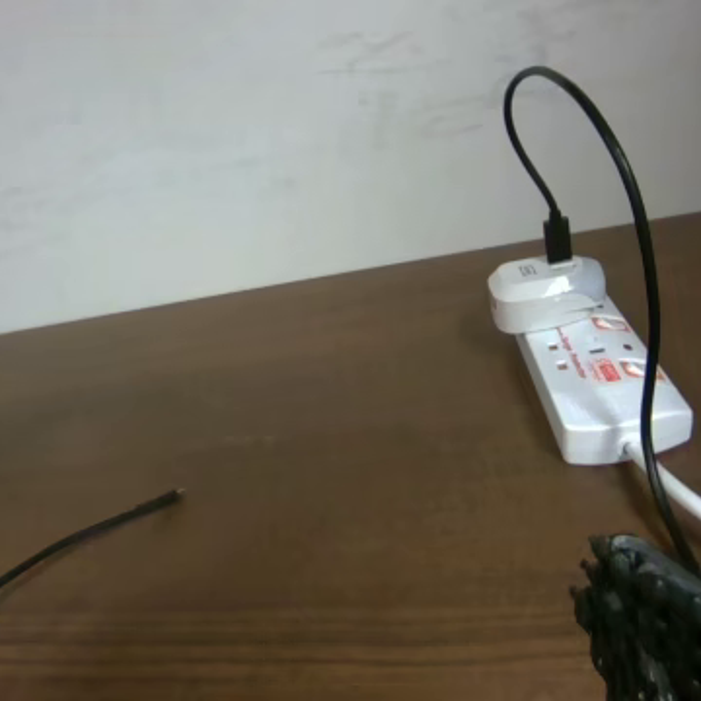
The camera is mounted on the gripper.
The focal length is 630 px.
To pick up the white adapter at (544, 295), how wide is it across? Around 43 millimeters
Give the depth of the white adapter at (544, 295) relative to the camera. Around 394 millimeters
How long is the white adapter at (544, 295) please? Around 71 millimeters
